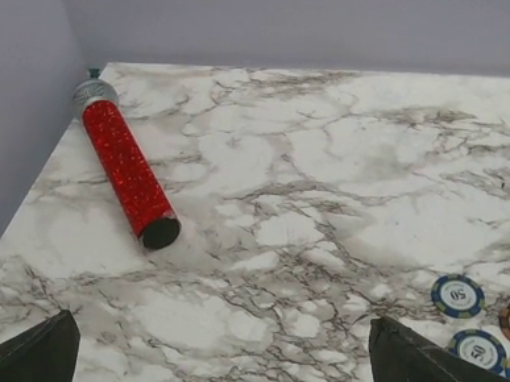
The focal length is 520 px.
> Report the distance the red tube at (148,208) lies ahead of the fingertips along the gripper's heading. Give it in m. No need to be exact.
Approximately 0.24 metres.
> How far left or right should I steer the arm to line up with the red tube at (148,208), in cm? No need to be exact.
Left: 7 centimetres.
